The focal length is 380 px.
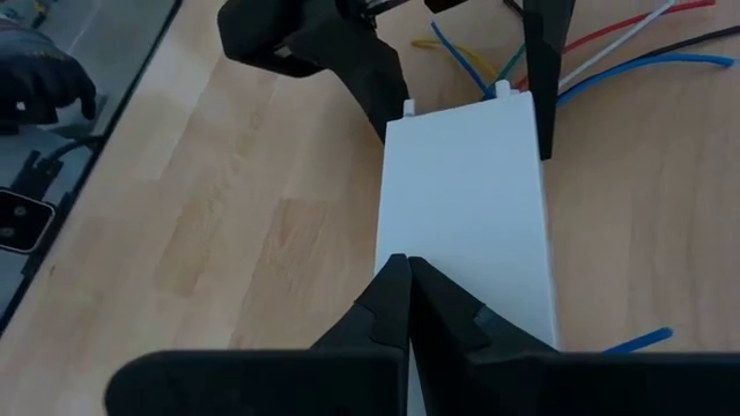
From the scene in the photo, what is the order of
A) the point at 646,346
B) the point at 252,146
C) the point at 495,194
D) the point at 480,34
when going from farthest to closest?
1. the point at 252,146
2. the point at 480,34
3. the point at 646,346
4. the point at 495,194

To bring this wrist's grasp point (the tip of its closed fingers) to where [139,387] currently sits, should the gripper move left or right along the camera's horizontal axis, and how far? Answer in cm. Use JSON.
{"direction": "left", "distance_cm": 3.4}

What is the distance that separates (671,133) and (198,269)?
286 millimetres

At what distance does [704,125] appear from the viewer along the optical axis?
0.560 feet

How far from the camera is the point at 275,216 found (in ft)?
0.82

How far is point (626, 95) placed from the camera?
0.622 feet

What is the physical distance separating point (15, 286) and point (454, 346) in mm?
398

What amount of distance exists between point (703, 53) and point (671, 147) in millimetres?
51

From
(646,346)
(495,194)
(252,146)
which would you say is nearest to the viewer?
(495,194)

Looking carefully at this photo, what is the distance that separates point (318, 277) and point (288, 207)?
56 millimetres

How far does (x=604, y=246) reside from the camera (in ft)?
0.55

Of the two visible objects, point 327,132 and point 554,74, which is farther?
point 327,132

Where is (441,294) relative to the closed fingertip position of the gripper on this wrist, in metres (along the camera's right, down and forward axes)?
(0.003, -0.001, -0.029)

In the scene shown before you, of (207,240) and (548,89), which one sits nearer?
(548,89)

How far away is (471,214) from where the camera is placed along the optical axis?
11.1cm

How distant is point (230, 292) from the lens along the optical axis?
241 mm

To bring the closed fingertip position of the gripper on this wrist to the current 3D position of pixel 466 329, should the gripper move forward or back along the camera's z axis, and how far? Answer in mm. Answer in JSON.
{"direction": "back", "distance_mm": 44}

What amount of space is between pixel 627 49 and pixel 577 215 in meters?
0.09

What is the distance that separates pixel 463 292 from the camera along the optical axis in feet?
0.27

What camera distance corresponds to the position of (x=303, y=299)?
0.714ft

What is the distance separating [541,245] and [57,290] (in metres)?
0.37

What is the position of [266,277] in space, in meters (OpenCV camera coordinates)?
(-0.069, 0.042, 0.235)

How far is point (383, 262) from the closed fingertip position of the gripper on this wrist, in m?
0.01

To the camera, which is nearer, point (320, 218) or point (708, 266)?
point (708, 266)

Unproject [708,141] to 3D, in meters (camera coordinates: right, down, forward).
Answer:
(0.149, -0.031, 0.168)

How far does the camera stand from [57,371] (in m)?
0.27

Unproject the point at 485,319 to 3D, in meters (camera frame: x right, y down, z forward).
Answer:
(0.020, 0.020, 0.069)
